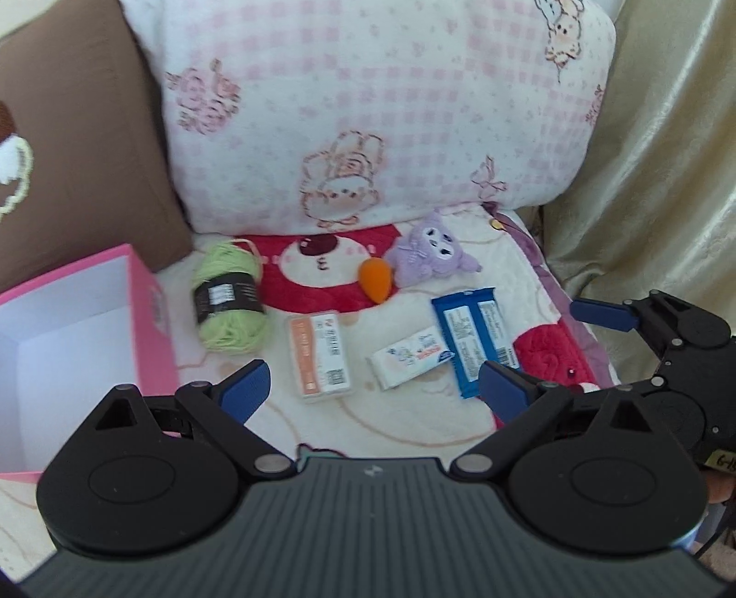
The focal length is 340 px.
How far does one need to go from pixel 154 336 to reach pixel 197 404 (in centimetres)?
25.4

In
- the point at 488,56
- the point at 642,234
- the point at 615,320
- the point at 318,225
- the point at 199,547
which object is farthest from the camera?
the point at 642,234

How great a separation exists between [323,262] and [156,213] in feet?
0.721

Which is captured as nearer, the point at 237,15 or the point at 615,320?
the point at 615,320

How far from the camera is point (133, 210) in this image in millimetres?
312

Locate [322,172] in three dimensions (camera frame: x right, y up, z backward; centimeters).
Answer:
(-5.8, 13.3, -39.5)

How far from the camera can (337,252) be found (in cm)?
44.6

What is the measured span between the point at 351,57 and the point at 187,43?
16.9cm

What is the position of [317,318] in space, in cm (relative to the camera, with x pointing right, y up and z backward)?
(-5.8, -3.7, -36.3)

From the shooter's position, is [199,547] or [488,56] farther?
[488,56]

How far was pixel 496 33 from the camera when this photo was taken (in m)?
0.314

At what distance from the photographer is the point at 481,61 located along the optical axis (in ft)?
1.122

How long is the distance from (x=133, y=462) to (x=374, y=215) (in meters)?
0.450

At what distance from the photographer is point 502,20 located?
301 millimetres

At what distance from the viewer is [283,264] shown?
1.398 feet

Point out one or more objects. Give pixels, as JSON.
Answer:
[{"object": "clear card box", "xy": [322, 357]}]

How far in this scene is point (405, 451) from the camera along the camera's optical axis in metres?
0.327

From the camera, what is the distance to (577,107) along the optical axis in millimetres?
428
